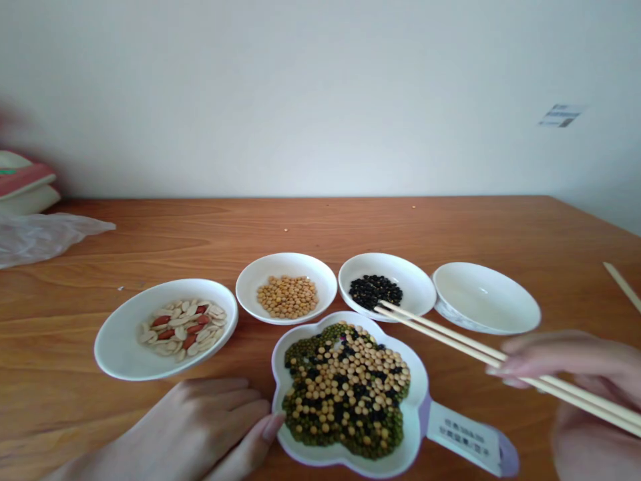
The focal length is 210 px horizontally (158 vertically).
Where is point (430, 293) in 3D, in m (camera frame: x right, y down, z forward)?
(0.133, 0.086, 0.258)

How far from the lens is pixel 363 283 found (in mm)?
304

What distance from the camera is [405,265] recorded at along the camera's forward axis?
11.62 inches

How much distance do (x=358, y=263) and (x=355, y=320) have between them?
0.317ft

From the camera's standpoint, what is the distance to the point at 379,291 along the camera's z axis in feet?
0.974

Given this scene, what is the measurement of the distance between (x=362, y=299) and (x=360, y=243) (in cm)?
14.7

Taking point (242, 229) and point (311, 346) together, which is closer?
point (311, 346)

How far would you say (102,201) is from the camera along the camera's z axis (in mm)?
461

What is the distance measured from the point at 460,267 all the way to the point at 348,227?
0.676 feet

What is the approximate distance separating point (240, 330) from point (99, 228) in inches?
12.93

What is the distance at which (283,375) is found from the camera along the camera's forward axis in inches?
7.85

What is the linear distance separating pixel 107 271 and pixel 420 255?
1.645ft

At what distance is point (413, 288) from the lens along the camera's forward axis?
0.287 m

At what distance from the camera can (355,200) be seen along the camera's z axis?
53.9cm

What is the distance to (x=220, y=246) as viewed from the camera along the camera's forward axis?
352mm

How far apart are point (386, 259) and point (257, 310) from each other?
0.192 metres

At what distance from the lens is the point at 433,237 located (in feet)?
1.388

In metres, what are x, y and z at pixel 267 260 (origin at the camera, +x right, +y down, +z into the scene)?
(-0.070, 0.036, 0.272)

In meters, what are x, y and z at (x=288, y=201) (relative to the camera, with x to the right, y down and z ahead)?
(-0.081, -0.127, 0.514)
